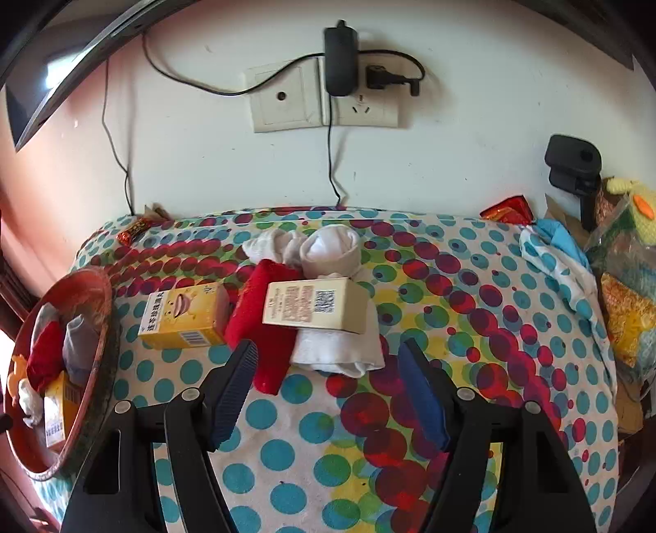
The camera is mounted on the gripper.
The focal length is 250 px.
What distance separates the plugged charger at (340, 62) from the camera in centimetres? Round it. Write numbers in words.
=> Sixteen centimetres.
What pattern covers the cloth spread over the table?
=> multicoloured dots
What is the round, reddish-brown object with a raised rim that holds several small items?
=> a basin
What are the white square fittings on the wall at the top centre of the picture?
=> electrical outlets
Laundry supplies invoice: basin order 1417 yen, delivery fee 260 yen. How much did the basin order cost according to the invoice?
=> 1417 yen
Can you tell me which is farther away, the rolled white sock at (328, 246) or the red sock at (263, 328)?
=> The rolled white sock.
